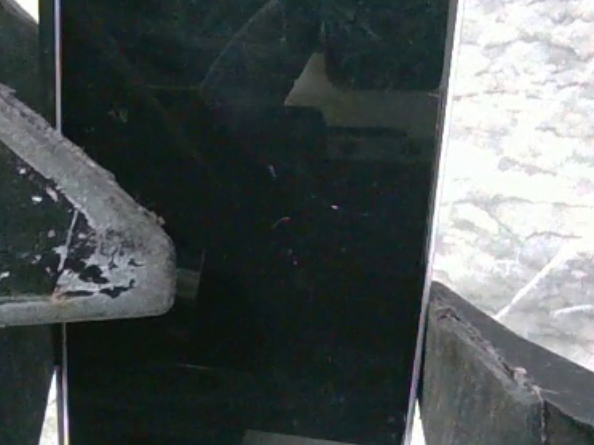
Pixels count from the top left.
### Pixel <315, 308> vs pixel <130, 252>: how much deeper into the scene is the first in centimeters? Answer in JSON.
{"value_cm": 3.0}

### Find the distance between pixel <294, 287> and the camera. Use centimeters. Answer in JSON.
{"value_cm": 13.4}

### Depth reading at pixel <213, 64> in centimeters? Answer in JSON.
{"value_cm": 12.2}

